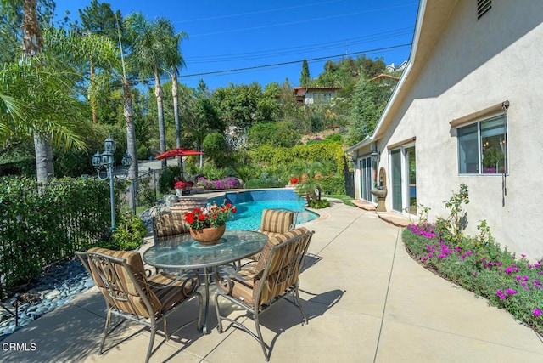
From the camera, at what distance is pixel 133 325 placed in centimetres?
314

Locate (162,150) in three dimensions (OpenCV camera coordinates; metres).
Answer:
(-7.34, -2.06, 17.50)

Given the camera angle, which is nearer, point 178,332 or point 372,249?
point 178,332

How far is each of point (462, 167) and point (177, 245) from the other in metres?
5.82

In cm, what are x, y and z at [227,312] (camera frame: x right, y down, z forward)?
(-56, 169, 336)

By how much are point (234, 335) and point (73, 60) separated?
31.2 feet

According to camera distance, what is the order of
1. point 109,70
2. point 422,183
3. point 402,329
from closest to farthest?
point 402,329, point 422,183, point 109,70

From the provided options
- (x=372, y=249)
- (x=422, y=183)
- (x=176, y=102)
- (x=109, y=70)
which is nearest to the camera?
(x=372, y=249)

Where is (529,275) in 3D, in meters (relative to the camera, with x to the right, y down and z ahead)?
(3.30, 1.20, 3.33)

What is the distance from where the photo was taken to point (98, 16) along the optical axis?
24234 millimetres

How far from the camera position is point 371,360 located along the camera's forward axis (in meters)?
2.43

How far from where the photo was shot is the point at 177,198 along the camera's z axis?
12258 millimetres

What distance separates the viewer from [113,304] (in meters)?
2.69

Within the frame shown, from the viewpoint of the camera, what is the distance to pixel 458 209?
546cm

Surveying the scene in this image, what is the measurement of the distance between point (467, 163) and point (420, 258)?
7.34 feet

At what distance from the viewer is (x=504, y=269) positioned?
3609mm

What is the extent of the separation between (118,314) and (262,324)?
1559 millimetres

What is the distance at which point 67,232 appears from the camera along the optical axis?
17.5ft

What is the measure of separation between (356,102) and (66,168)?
2448 centimetres

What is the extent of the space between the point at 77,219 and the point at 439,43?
931cm

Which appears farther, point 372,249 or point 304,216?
point 304,216

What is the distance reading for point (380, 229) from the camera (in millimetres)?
7598

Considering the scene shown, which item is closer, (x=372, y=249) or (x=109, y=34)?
(x=372, y=249)
